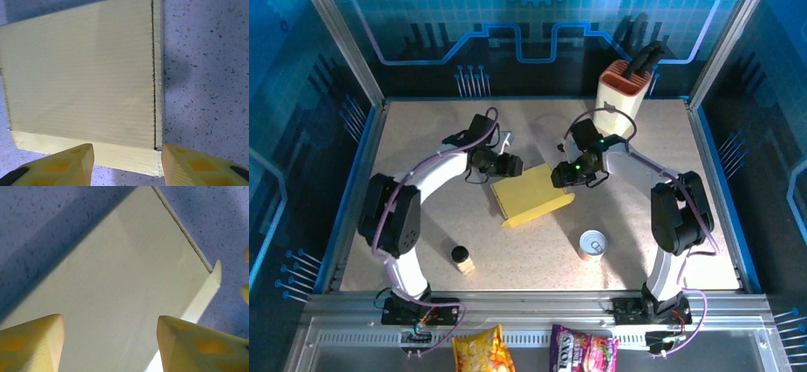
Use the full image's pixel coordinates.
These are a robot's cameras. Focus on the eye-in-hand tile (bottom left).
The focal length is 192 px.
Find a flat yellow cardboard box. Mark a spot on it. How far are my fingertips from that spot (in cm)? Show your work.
Where the fingertips would meet: pixel (110, 325), depth ≈ 9.3 cm
Flat yellow cardboard box: pixel (122, 285), depth ≈ 16.7 cm
Forward = object depth - fingertip depth = 16.7 - 9.3 = 7.4 cm
Right of the fingertips ≈ 1.2 cm
Down from the fingertips ≈ -0.8 cm
Total distance = √(forward² + right² + down²) = √(7.4² + 1.2² + (-0.8)²) = 7.5 cm
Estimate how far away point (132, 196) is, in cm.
16.9
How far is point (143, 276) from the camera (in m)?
0.176
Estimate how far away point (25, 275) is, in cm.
16.2
